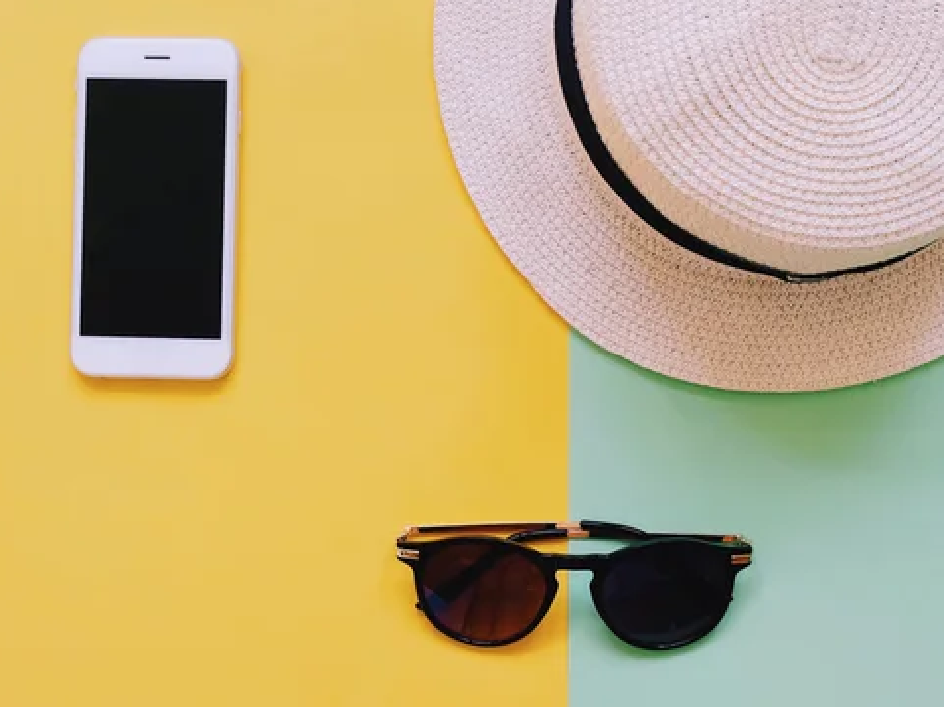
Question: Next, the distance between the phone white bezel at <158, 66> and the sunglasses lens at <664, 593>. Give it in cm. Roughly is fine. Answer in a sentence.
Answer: From the phone white bezel at <158, 66> to the sunglasses lens at <664, 593> it is 30 cm.

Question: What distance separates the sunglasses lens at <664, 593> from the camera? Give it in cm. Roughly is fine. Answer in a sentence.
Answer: Looking through the camera, the sunglasses lens at <664, 593> is about 66 cm away.

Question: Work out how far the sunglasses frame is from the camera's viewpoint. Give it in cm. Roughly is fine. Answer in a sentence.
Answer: The picture puts the sunglasses frame at a depth of 65 cm.

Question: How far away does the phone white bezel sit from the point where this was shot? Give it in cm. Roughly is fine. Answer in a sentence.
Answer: The phone white bezel appears at a camera distance of 67 cm.

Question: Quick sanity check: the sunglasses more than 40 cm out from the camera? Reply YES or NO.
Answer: YES

